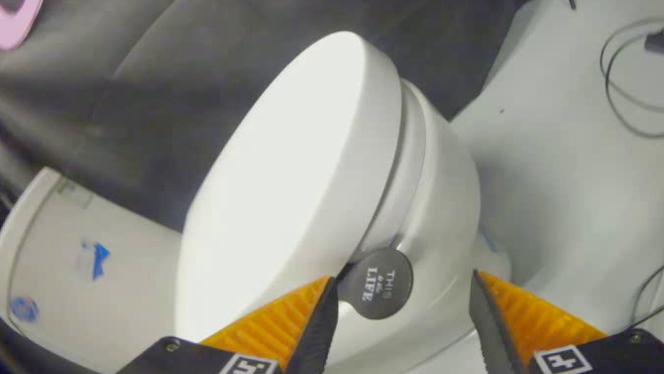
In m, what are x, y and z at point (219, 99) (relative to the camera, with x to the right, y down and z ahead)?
(-0.249, -0.204, 0.649)

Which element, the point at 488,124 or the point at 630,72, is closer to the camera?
the point at 630,72

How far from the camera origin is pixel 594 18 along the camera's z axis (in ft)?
1.630

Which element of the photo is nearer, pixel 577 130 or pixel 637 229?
pixel 637 229

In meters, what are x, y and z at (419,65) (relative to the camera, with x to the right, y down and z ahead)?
(0.193, -0.318, 0.677)

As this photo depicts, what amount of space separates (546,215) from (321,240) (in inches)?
17.77

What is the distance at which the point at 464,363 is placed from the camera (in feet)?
1.307

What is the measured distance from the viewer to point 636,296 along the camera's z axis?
0.867 feet

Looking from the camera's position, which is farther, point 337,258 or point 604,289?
point 604,289

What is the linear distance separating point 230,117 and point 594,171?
724 millimetres

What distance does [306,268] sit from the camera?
6.31 inches

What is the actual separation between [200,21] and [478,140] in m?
0.652

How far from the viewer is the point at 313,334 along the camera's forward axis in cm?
10.7

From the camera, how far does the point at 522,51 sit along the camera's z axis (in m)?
0.664

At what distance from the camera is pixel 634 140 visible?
0.350 metres

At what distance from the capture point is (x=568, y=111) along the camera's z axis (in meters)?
0.488

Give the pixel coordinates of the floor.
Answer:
(583,186)

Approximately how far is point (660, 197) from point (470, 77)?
0.568 metres

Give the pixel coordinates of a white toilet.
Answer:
(444, 205)

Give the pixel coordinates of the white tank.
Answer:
(77, 265)
